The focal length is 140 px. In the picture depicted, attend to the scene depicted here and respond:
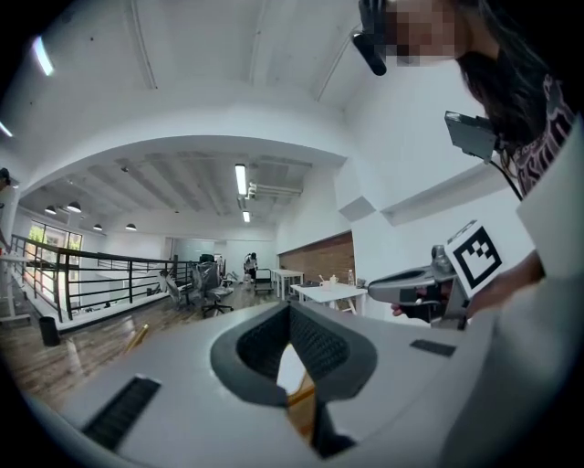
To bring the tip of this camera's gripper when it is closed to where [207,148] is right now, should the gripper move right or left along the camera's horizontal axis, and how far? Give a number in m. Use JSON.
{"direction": "left", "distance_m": 0.837}

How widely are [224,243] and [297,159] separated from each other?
510.2cm

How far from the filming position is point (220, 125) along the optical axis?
1022 millimetres

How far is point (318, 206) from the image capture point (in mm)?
2476

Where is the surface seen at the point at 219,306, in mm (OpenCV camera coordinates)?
(-1452, 1476, 2422)

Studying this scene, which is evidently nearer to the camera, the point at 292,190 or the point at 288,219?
the point at 292,190

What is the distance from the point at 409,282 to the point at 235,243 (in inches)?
233.66

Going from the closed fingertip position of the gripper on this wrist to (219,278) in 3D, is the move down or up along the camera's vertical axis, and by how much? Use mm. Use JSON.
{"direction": "down", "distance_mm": 945}

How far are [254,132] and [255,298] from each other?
3.83 meters

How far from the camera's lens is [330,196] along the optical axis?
2.08m

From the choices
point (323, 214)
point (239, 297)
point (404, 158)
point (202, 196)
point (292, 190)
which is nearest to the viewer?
point (404, 158)

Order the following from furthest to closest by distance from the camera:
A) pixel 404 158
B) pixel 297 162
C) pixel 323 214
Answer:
pixel 297 162
pixel 323 214
pixel 404 158

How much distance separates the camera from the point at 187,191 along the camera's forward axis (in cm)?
399.8

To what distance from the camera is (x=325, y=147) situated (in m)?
1.27

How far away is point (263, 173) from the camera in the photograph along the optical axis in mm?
3281

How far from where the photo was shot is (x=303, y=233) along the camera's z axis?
3.19 meters

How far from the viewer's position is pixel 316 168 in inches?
102.57

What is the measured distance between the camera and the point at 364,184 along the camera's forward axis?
1.19 meters

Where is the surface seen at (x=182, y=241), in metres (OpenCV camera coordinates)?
(-4.514, 0.324, 4.833)

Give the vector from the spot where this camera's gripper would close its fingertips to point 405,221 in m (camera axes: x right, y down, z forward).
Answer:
(1.014, -0.163, 0.910)

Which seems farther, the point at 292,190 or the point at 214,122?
the point at 292,190

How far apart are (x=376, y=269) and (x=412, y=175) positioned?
86.6 cm

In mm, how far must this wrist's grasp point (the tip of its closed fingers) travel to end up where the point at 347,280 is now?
1979

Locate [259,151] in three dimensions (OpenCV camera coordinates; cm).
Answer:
(-31.8, -83.5, 125.1)

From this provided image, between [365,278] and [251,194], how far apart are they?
3.11 meters

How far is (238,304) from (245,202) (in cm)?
282.0
